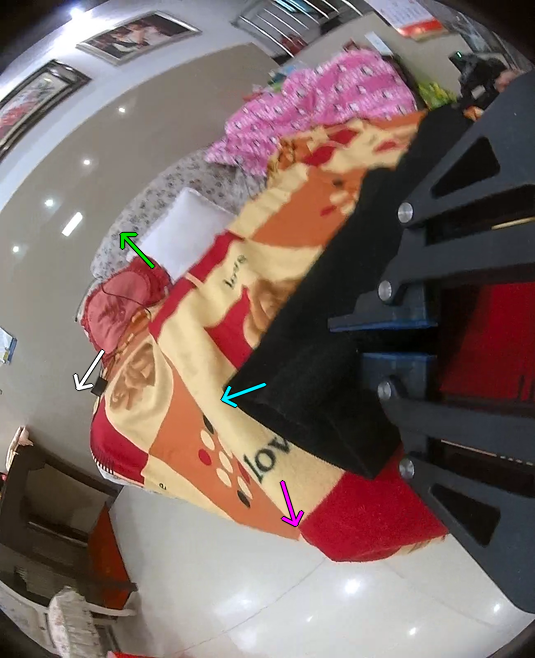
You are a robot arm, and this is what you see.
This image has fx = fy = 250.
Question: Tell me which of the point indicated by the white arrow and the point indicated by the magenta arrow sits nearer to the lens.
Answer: the point indicated by the magenta arrow

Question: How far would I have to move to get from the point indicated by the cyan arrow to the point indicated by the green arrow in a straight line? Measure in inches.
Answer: 41.6 inches

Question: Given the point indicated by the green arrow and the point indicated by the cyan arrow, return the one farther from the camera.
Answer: the point indicated by the green arrow

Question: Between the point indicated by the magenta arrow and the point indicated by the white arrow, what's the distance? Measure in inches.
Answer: 60.3 inches

